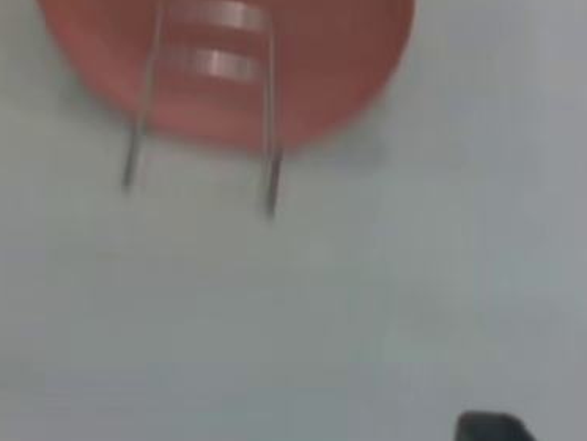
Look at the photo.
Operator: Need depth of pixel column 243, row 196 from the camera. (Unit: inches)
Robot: 22.1 inches.
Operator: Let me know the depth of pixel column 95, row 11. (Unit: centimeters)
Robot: 53.9 centimeters.
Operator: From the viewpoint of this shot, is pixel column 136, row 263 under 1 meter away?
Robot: Yes.
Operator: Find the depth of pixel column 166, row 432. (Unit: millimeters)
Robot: 469 millimeters.
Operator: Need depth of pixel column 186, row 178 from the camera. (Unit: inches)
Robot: 22.2 inches.
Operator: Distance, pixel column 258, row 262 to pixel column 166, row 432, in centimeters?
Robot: 11.4 centimeters.
